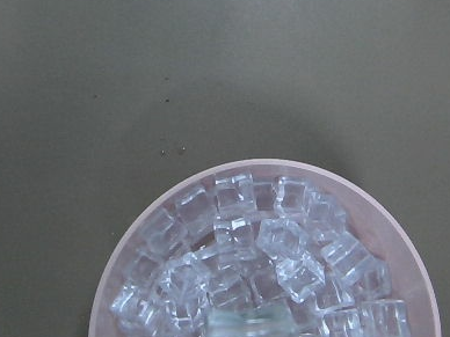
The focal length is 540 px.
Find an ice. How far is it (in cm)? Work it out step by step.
Position in the image: (385, 316)
Opposite edges: (363, 325), (406, 318)
Size in the image = √((406 - 363)² + (325 - 318)²) = 44 px
True size ≈ 2.7 cm
Distance = focal length × true size / size in the image = 540 × 2.7 / 44 = 33.1 cm
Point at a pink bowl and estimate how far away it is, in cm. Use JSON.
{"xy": [377, 229], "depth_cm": 32.6}
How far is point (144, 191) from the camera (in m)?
0.397
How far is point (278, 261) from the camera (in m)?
0.341
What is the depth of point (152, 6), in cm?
41.8
